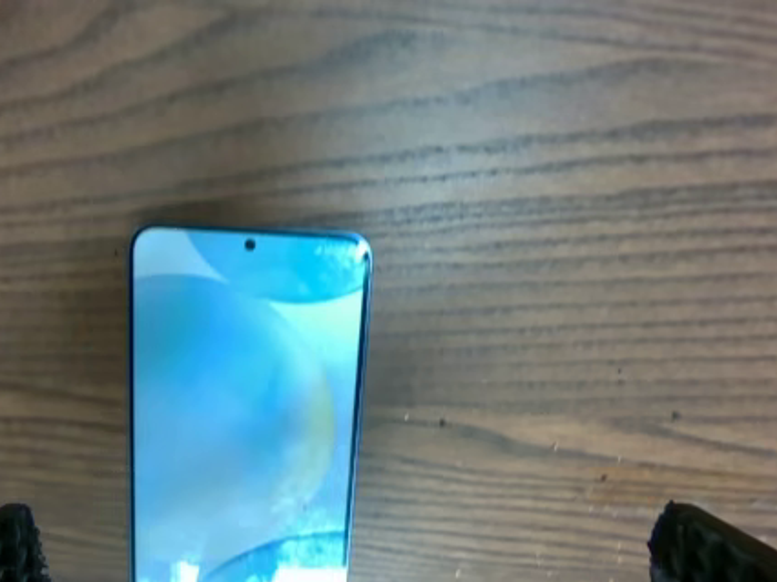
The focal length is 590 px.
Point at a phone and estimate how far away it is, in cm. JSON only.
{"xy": [248, 438], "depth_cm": 19.6}
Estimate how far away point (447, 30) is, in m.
0.182
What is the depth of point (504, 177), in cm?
19.1
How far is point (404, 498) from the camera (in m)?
0.213
